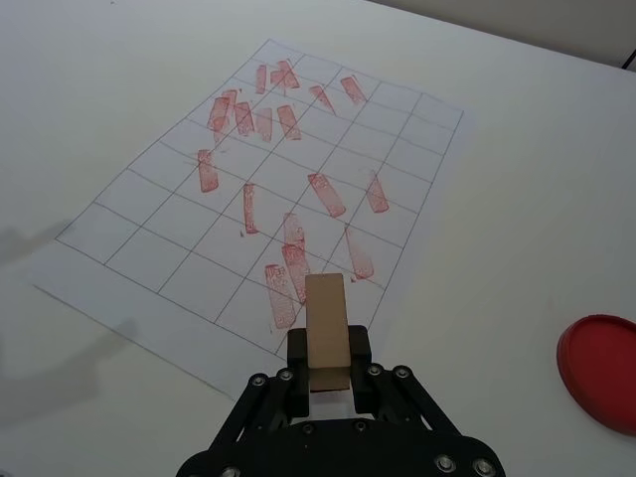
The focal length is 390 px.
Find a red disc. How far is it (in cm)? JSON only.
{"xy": [597, 347], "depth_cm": 22.0}
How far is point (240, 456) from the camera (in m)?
0.106
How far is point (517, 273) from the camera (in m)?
0.251
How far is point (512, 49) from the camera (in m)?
0.378
